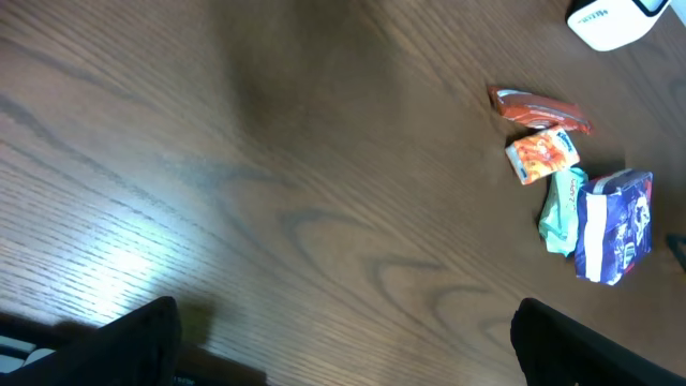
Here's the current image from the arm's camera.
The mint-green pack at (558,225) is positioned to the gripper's right.
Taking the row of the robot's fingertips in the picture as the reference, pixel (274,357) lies below it.
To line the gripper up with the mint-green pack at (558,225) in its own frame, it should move 0.277 m to the right and 0.162 m down.
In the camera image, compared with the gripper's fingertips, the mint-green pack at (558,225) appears higher.
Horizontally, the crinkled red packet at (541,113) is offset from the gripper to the right.
